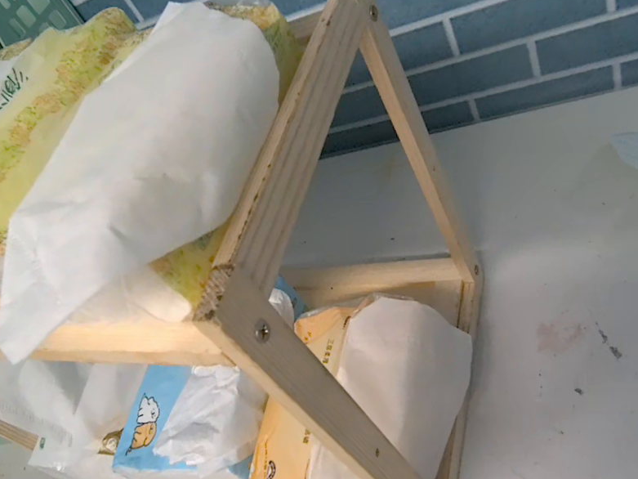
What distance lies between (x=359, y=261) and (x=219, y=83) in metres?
0.309

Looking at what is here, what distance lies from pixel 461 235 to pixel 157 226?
0.263 metres

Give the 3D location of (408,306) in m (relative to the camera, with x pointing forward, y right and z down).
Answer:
(0.343, 0.057, 0.040)

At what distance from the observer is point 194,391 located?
0.353 meters

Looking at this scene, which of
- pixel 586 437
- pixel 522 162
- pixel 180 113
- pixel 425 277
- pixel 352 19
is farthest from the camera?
pixel 522 162

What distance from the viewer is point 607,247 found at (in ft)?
1.250

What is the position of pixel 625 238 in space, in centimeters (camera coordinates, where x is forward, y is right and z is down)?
(37.9, 21.4, 0.0)

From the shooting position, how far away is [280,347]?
0.606 ft

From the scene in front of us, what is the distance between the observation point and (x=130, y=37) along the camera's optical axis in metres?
0.272

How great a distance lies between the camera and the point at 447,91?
21.09 inches

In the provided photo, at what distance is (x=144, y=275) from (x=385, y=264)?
286 mm

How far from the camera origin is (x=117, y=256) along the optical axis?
14.9 centimetres

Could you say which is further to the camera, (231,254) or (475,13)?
(475,13)

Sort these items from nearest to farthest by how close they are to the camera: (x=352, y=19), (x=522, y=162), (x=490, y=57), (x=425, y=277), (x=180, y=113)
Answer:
(x=180, y=113) < (x=352, y=19) < (x=425, y=277) < (x=522, y=162) < (x=490, y=57)

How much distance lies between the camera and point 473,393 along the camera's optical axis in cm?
35.9

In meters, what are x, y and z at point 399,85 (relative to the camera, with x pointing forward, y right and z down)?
(0.290, 0.043, -0.074)

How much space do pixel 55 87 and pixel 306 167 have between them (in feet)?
0.409

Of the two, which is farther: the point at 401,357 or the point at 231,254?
the point at 401,357

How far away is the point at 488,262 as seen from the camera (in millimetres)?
418

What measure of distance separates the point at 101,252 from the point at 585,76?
471 mm

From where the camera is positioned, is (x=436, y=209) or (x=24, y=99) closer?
(x=24, y=99)

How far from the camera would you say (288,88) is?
218 millimetres

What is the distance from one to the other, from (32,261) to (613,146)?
0.422m
